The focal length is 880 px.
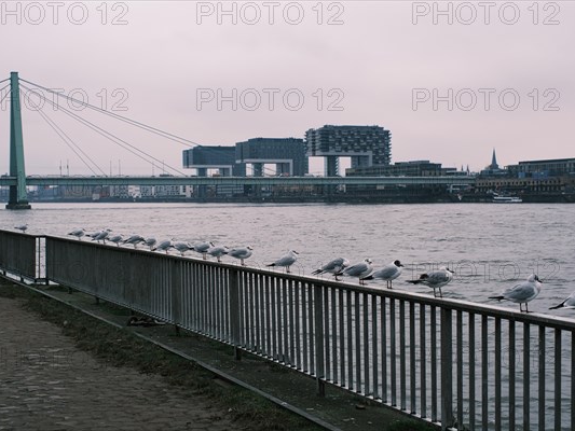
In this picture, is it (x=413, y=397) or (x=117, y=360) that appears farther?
(x=117, y=360)

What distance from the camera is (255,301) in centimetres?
789

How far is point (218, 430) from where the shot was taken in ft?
20.1

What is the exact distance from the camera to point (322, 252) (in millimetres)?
40386

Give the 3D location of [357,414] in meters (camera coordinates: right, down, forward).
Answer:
(0.51, 1.45, 6.42)

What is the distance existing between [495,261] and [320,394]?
3013cm

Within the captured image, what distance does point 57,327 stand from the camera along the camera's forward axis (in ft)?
36.6

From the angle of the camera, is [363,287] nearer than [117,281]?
Yes

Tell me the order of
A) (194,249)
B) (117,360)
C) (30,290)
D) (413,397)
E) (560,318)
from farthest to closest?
(194,249)
(30,290)
(117,360)
(413,397)
(560,318)

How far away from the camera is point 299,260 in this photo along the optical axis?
35122 millimetres

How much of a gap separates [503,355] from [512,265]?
2259 centimetres

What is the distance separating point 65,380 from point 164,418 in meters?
1.71

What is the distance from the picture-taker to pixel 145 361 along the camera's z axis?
851 cm

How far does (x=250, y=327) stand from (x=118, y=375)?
1.29 meters

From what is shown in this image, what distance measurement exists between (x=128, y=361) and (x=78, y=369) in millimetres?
500

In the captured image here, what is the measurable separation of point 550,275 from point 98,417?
2486 cm

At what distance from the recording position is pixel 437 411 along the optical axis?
6.15 metres

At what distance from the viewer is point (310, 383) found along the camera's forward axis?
747cm

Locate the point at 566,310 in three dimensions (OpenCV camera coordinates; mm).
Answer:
(5683, 1942, 17846)

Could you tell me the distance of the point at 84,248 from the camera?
1347 cm

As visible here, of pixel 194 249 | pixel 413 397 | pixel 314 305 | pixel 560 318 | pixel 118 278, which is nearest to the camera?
pixel 560 318

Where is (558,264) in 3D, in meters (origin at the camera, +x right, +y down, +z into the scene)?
(10.46, 1.90, 33.89)

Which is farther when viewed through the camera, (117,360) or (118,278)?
(118,278)
